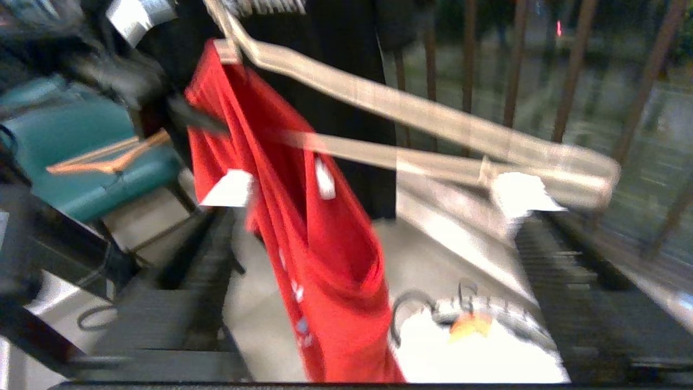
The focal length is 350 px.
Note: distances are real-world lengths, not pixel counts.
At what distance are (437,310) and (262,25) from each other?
66.6cm

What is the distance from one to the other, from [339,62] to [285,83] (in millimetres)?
98

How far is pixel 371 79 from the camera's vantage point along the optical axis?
62.2 cm

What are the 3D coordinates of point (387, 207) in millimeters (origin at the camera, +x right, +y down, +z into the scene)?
(93, 26, 813)

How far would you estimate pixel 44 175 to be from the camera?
1.121 meters

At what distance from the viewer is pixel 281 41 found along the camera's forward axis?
53.2 centimetres

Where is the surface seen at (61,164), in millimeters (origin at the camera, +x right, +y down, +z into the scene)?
(-935, -103, 1136)

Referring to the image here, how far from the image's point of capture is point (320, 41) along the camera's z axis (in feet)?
1.798

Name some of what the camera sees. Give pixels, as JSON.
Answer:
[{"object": "wooden hanger", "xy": [109, 159]}, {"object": "teal chair", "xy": [70, 135]}]

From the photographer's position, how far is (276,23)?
51.8cm

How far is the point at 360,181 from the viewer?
0.753m

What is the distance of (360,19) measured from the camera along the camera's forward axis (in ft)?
1.835

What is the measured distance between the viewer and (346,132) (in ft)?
2.176
